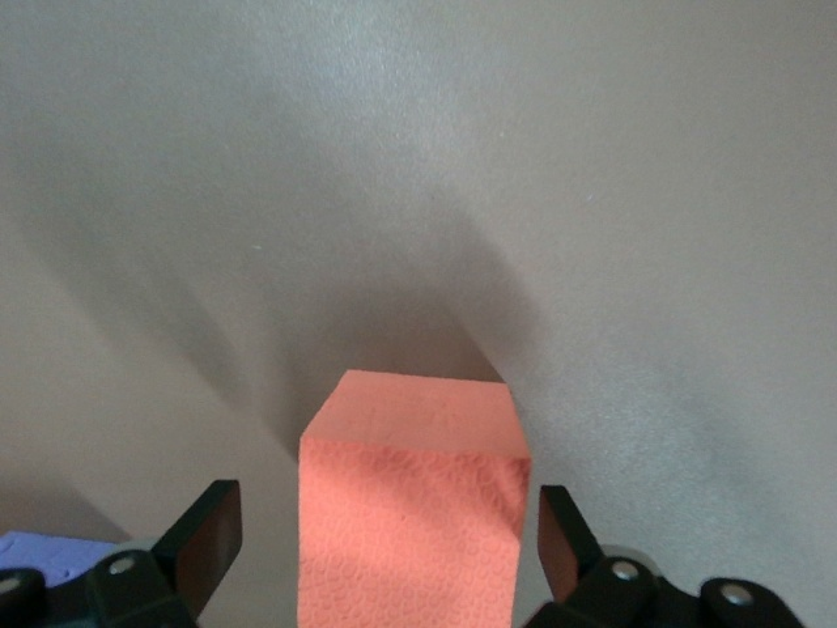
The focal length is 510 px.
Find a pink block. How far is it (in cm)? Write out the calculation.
Position in the image: (416, 463)
Edge pixels: (300, 499), (525, 502)
Size in pixels = √((525 − 300)² + (502 − 499)²) = 225 px
Real size ≈ 5.8 cm
Depth = focal length × real size ÷ size in pixels = 510 × 5.8 ÷ 225 = 13.1 cm
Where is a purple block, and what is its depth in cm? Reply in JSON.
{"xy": [59, 556], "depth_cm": 20.6}
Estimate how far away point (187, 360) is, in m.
0.196
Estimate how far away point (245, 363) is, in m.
0.194
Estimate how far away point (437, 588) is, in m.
0.134
